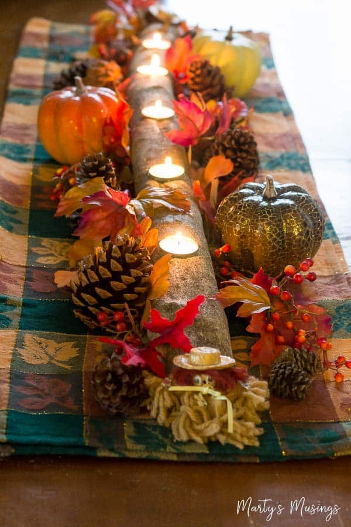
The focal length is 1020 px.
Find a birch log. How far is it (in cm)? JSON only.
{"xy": [165, 222], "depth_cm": 99.0}
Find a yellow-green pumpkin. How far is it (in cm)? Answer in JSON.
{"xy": [231, 57], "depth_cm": 137.7}
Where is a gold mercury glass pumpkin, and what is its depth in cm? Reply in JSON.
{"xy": [269, 226], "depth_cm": 96.4}
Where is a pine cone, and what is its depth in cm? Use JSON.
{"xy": [112, 286], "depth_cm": 89.9}
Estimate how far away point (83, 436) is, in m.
0.83
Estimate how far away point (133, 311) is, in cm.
91.1
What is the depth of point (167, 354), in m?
0.86
